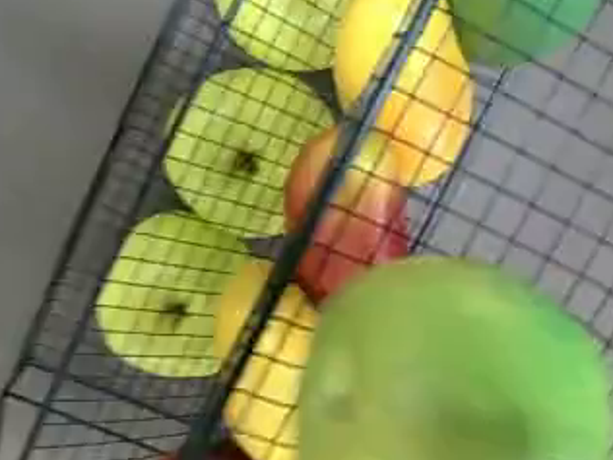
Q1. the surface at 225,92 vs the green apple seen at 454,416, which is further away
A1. The surface at 225,92

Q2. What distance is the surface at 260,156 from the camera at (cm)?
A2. 46.8cm

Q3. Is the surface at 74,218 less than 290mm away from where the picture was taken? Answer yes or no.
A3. No

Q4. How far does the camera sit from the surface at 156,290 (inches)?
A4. 19.2in

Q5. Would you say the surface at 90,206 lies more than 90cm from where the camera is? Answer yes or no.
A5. No

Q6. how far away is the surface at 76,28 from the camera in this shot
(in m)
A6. 0.537m

